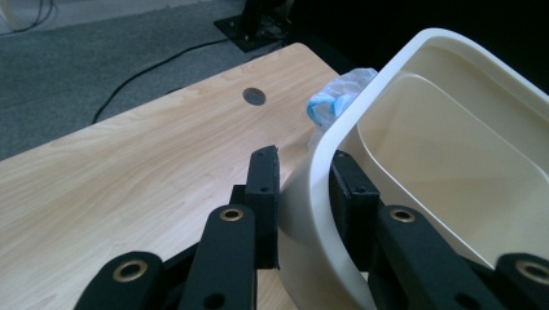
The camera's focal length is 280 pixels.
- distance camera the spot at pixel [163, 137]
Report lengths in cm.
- 46.2 centimeters
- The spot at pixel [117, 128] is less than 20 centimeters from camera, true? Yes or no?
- no
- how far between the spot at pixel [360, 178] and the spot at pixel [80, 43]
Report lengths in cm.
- 166.6 centimeters
